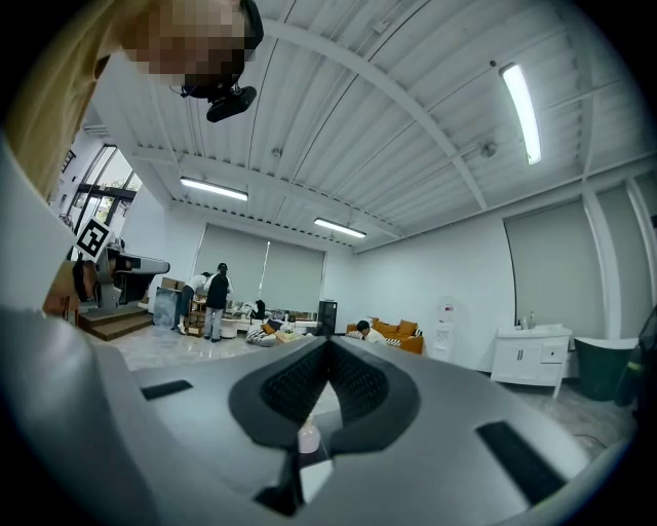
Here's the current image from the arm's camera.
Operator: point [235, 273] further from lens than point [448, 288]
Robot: Yes.
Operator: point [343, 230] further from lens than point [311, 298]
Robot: No.
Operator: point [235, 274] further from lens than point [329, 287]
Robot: No.
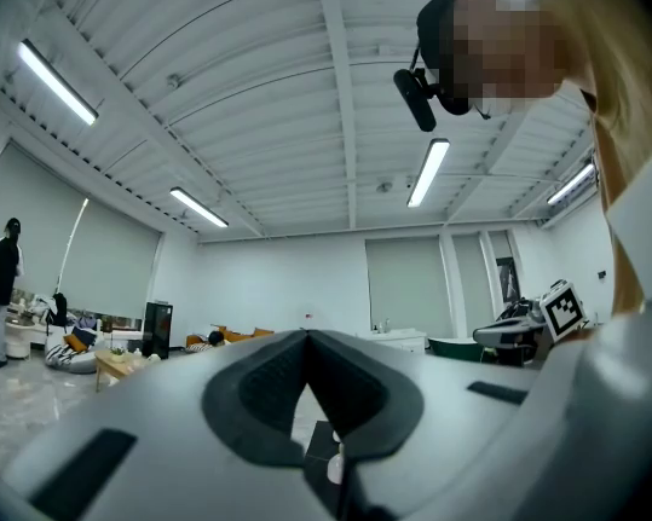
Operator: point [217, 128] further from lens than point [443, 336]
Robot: No.
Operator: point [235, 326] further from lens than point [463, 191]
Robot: Yes.
